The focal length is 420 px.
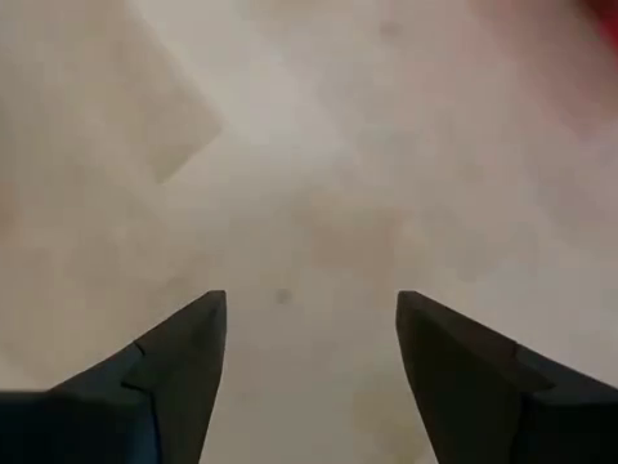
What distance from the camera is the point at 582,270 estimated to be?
0.238 m

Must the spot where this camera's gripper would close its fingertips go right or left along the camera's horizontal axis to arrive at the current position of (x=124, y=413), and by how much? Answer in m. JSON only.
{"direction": "left", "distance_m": 0.023}

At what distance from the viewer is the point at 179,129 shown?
22.4 centimetres

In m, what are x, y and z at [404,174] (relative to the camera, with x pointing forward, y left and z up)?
(0.230, -0.051, 0.031)

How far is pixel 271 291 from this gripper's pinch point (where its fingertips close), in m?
0.127

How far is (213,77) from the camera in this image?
0.222 m

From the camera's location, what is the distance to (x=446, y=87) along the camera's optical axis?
227mm

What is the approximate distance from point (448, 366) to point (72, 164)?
0.222 meters

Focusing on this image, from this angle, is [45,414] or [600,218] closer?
[45,414]

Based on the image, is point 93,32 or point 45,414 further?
point 93,32

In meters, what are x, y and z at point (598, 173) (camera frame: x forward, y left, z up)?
(0.234, -0.152, 0.031)

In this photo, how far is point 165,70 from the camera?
0.221 metres

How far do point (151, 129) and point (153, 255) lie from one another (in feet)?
0.230

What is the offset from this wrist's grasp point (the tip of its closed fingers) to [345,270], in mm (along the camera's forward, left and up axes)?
(124, -19, -2)

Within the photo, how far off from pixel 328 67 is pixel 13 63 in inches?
6.88

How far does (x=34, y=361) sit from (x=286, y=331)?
0.151 metres

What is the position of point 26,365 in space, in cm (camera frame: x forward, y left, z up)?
(23.3, 16.8, -7.9)

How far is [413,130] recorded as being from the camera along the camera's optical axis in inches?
9.00

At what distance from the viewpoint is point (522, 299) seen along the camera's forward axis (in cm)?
23.8

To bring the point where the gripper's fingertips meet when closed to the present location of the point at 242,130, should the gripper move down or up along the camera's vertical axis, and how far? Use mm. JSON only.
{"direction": "up", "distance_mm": 74}

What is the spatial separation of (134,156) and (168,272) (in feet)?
0.221

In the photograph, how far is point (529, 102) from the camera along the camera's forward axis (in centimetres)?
22.9

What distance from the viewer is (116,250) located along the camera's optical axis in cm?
22.9

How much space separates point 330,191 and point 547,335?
0.144m

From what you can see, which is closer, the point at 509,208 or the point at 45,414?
the point at 45,414
